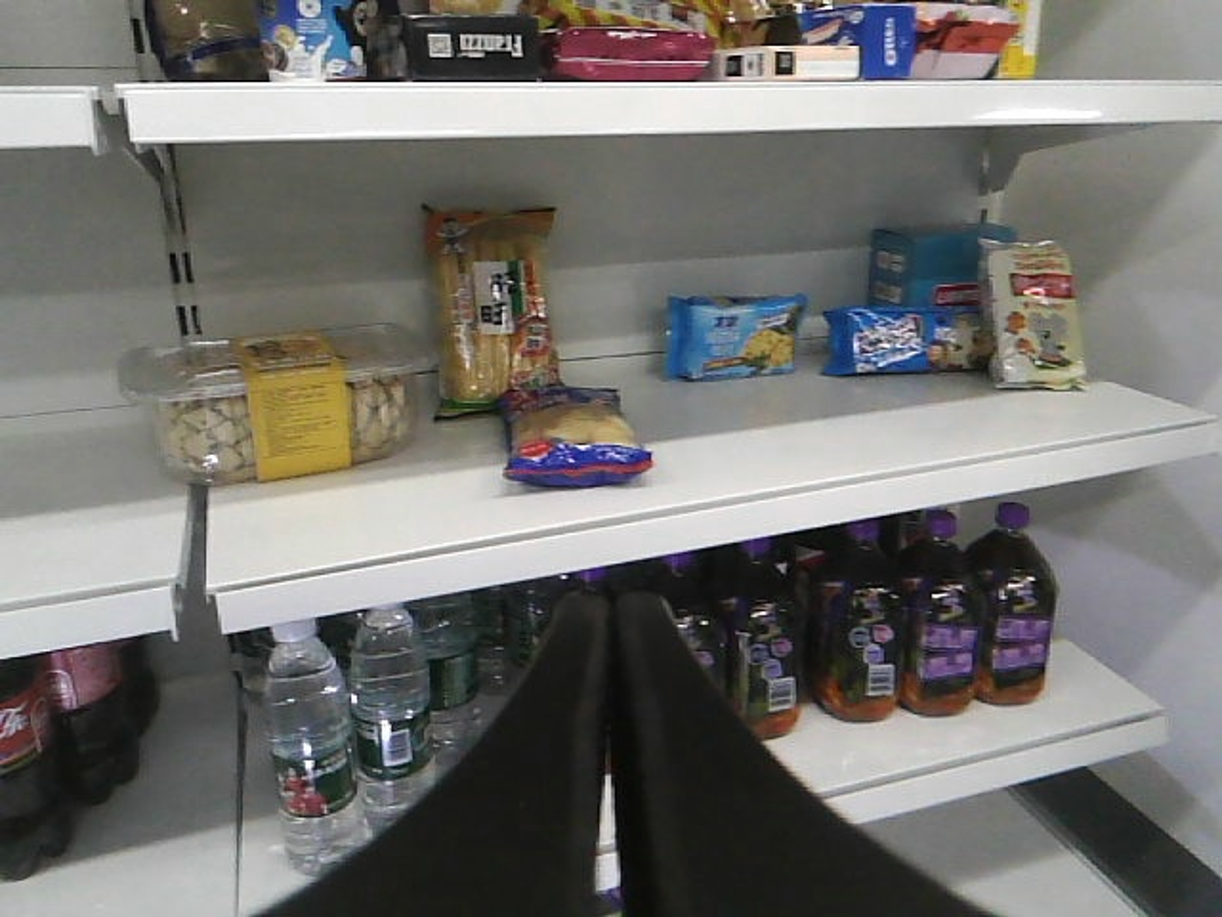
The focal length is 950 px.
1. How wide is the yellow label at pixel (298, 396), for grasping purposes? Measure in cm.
Around 7.1 centimetres across.
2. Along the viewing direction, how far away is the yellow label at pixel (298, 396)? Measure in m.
0.733 metres or so.
